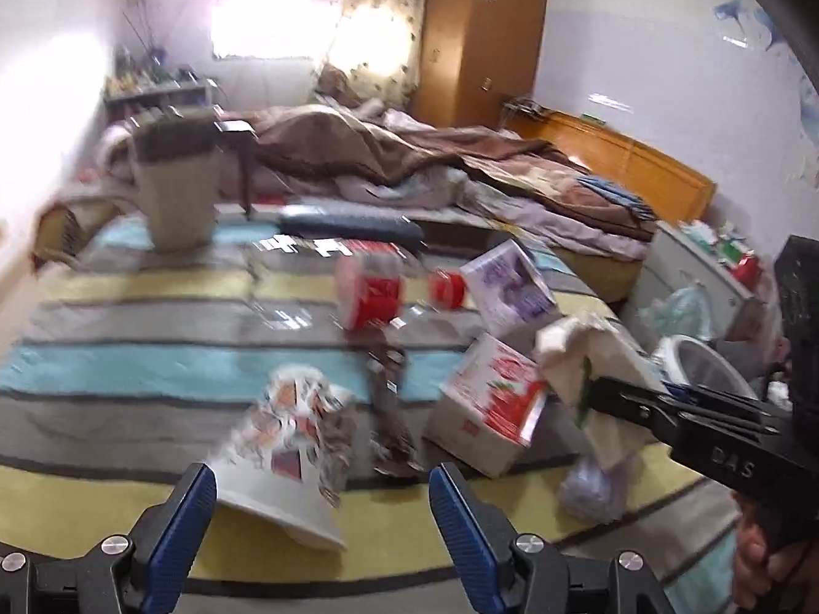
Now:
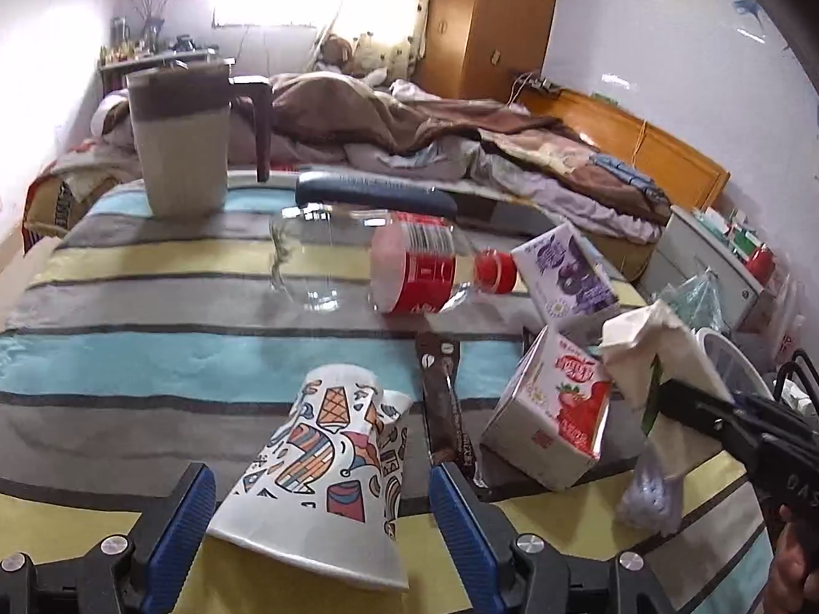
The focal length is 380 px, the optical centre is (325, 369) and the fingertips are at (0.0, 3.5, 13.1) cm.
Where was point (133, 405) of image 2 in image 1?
[131, 403]
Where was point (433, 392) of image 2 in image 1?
[378, 391]
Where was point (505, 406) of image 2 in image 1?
[439, 401]
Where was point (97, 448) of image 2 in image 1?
[99, 436]
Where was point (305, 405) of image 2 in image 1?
[265, 398]
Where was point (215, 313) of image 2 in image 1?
[201, 330]
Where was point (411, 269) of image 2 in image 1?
[362, 289]
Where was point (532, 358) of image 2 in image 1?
[468, 360]
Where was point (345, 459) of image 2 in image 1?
[289, 435]
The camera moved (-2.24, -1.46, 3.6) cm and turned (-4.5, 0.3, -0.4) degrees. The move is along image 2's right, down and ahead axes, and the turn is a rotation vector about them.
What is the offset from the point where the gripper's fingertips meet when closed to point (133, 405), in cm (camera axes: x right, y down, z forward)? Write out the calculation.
In image 1: (131, 403)
Lens distortion: noticeable, but triangulation still works here
Corrected for the turn = (131, 403) rotated by (4.5, -0.3, 0.4) degrees = (129, 372)
Disparity in y = 372 − 405 = -33 px
Pixels from centre = 372 − 369 = 3 px
Depth = (focal length × move down − pixels from centre × move ahead) / disparity = (380 × (-1.46) − 3 × 3.6) / (-33) = (-554.8 − 10.8) / (-33) = -565.6 / (-33) = 17.1 cm
Right of the camera ≈ -9.5 cm
Down from the camera ≈ 1.8 cm
From the fingertips = (right, down, depth) − fingertips = (-9.5, 1.8, 17.1) − (0.0, 3.5, 13.1) = (-9.5, -1.7, 4.0) cm
Between the fingers? no
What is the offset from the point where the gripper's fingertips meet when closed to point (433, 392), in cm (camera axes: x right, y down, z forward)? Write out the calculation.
In image 1: (378, 391)
Lens distortion: small
Corrected for the turn = (378, 391) rotated by (4.5, -0.3, 0.4) degrees = (376, 361)
Disparity in x = 376 − 433 = -57 px
Pixels from centre = 376 − 325 = 51 px
Depth = (focal length × move right − pixels from centre × move ahead) / disparity = (380 × (-2.24) − 51 × 3.6) / (-57) = (-851.2 − 183.6) / (-57) = -1034.8 / (-57) = 18.2 cm
Right of the camera ≈ 5.3 cm
Down from the camera ≈ 1.2 cm
From the fingertips = (right, down, depth) − fingertips = (5.3, 1.2, 18.2) − (0.0, 3.5, 13.1) = (5.3, -2.3, 5.1) cm
Between the fingers? no
